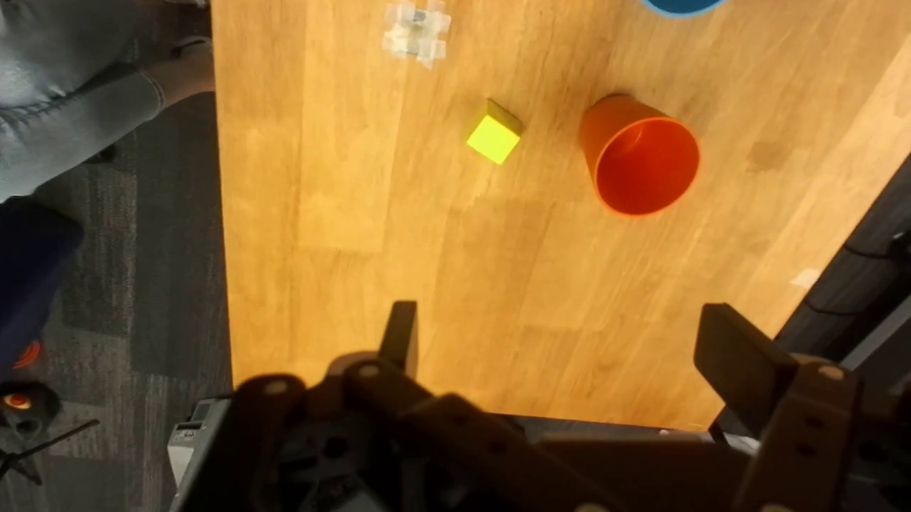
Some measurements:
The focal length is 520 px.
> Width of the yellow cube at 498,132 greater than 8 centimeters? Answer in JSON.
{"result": false}
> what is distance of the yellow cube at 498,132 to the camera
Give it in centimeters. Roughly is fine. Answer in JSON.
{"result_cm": 41}
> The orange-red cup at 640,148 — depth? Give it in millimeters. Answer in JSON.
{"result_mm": 435}
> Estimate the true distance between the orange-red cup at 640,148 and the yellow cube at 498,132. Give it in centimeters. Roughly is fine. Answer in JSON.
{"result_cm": 12}
